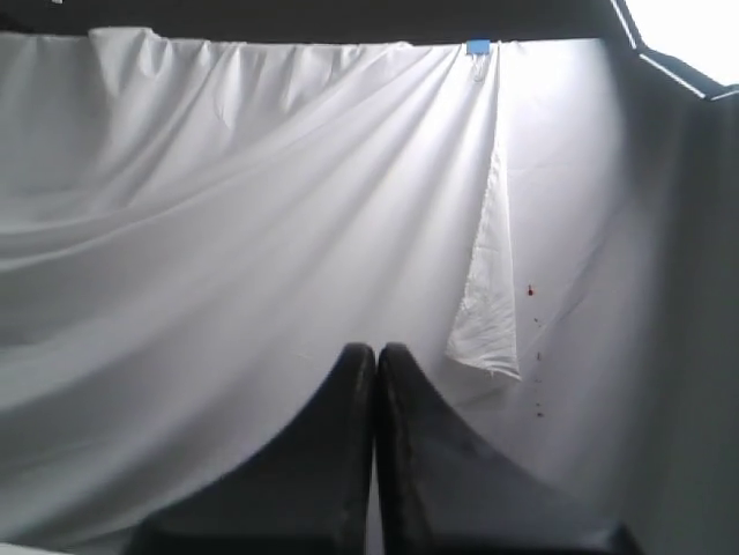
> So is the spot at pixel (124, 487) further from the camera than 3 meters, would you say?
No.
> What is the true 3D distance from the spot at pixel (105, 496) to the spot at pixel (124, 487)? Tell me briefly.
Going straight from the spot at pixel (105, 496) to the spot at pixel (124, 487) covers 0.05 meters.
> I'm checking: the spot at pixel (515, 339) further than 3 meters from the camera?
No.
